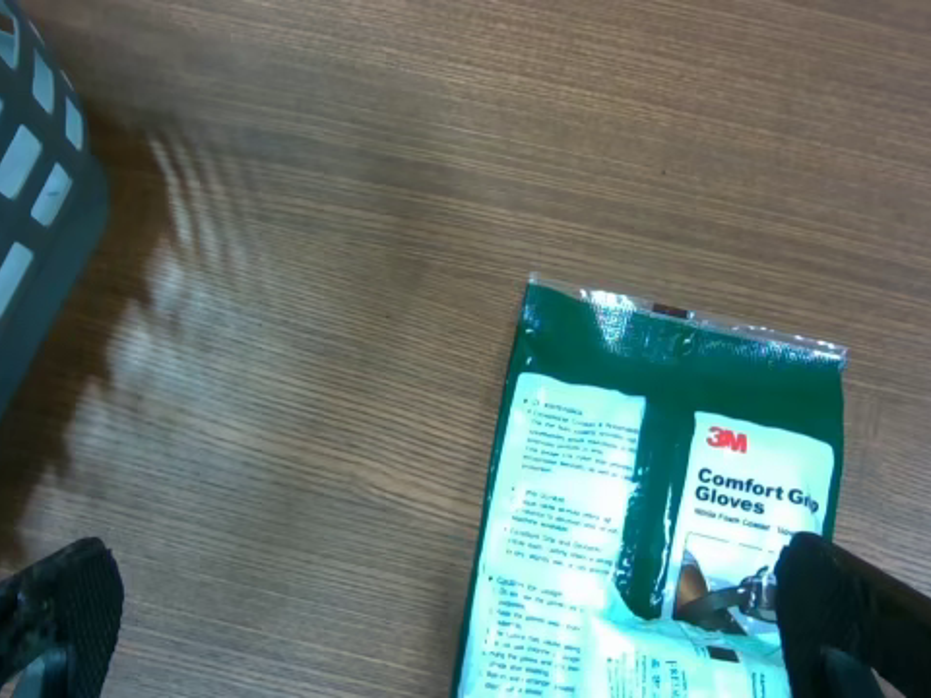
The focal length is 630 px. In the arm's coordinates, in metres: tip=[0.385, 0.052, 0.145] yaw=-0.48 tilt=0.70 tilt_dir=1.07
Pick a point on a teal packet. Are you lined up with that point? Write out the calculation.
Teal packet: pixel (670, 446)
Spot straight below the gripper: (439, 533)
Offset right in the image ≈ 0.091 m
Offset up in the image ≈ 0.034 m
Image right, in the arm's axes = (cos(yaw), sin(yaw)) = (cos(-0.48), sin(-0.48)) = (0.887, -0.462)
Image up, in the arm's axes = (-sin(yaw), cos(yaw)) = (0.462, 0.887)
Move = offset right · image right + offset up · image up = 0.091 · (0.887, -0.462) + 0.034 · (0.462, 0.887) = (0.096, -0.012) m
New position = tip + move = (0.385, 0.052) + (0.096, -0.012) = (0.481, 0.040) m
Length of the move = √(0.096² + (-0.012)²) = 0.097 m
Lined up (within 0.02 m)? 0.097 ≥ 0.02, so no
